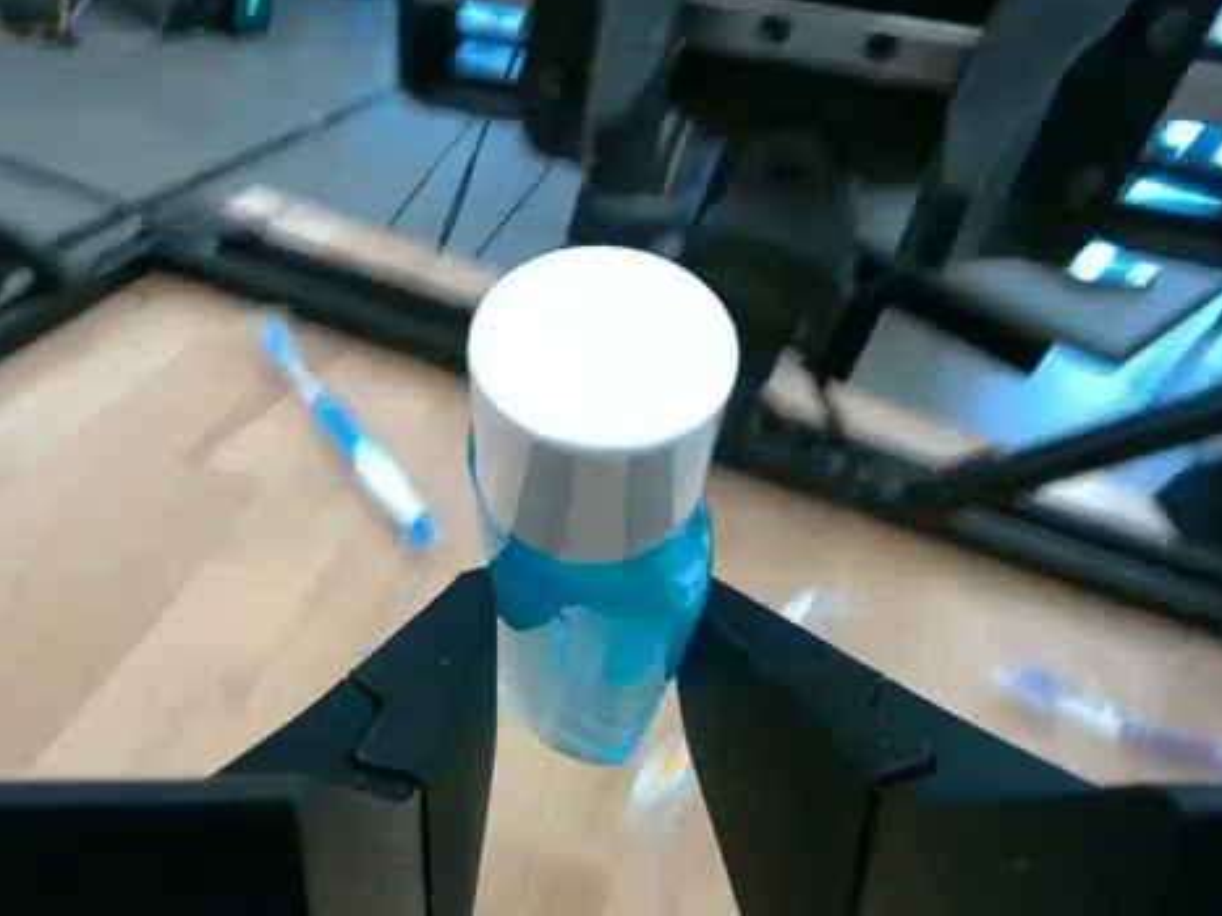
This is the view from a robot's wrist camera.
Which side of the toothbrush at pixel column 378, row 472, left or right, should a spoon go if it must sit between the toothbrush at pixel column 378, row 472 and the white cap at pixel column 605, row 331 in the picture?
right
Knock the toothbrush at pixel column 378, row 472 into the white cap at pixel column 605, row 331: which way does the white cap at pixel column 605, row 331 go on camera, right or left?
right
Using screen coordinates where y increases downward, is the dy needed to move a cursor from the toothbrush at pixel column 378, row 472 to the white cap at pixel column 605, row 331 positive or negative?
negative
